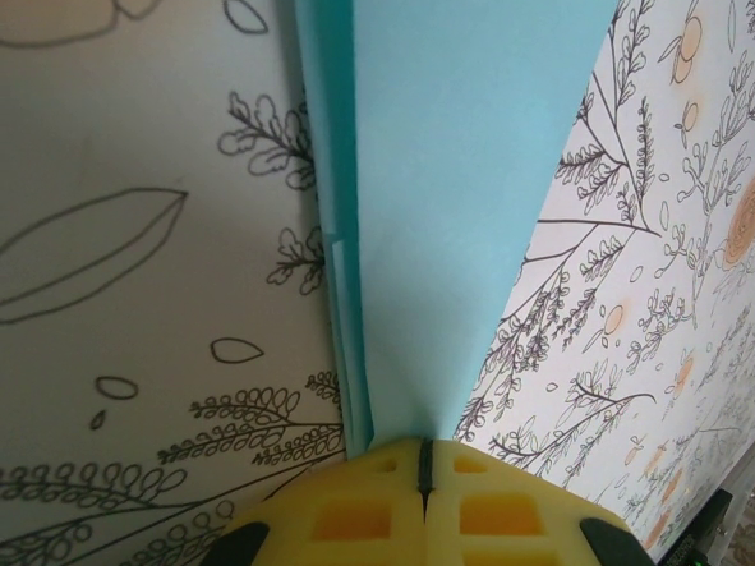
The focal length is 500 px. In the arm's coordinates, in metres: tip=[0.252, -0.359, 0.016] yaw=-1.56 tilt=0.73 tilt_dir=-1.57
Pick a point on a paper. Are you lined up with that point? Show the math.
Paper: pixel (460, 168)
Spot straight below the gripper: (415, 458)
Error right in the picture ≈ 0.005 m
Error up in the picture ≈ 0.057 m
Picture right, in the arm's axes = (cos(yaw), sin(yaw)) = (cos(-1.56), sin(-1.56)) = (0.011, -1.000)
Picture up, in the arm's axes = (-sin(yaw), cos(yaw)) = (1.000, 0.011)
Move = error right * picture right + error up * picture up = 0.005 * (0.011, -1.000) + 0.057 * (1.000, 0.011) = (0.057, -0.004) m
Target = tip + move = (0.252, -0.359) + (0.057, -0.004) = (0.309, -0.363) m
Length of the move = sqrt(0.057^2 + (-0.004)^2) = 0.057 m
Lined up (within 0.02 m)? 0.057 >= 0.02, so no
